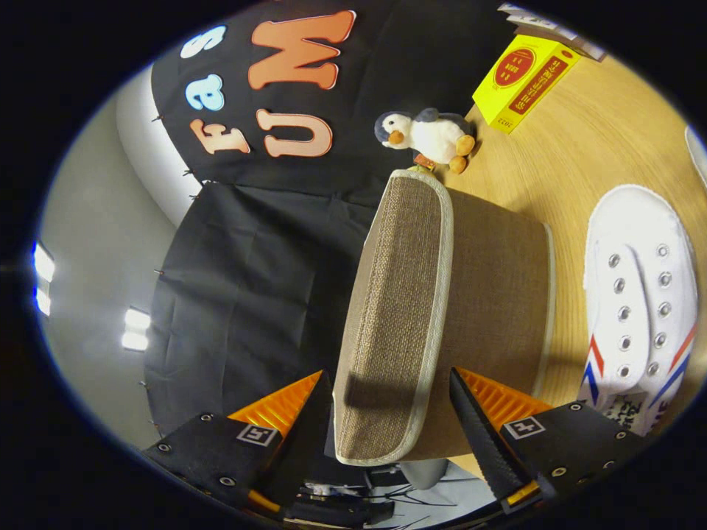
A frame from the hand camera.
[INFO] more distant: the brown woven storage box at pixel x=496, y=294 or the penguin plush at pixel x=426, y=136: The penguin plush.
[INFO] more distant: the spot at pixel x=297, y=152 or the spot at pixel x=482, y=341: The spot at pixel x=297, y=152.
[INFO] more distant: the spot at pixel x=216, y=286 or the spot at pixel x=459, y=131: The spot at pixel x=216, y=286.
[INFO] more distant: the spot at pixel x=544, y=359 or the spot at pixel x=280, y=131: The spot at pixel x=280, y=131.
[INFO] camera range to the spot at pixel x=307, y=140: 82.7 cm.
[INFO] the penguin plush at pixel x=426, y=136 → the brown woven storage box at pixel x=496, y=294 length: 41.8 cm.
[INFO] Distance (the spot at pixel x=482, y=341, the spot at pixel x=544, y=359): 9.2 cm.
[INFO] Euclidean distance the spot at pixel x=459, y=131 to the spot at pixel x=216, y=286: 116.0 cm.
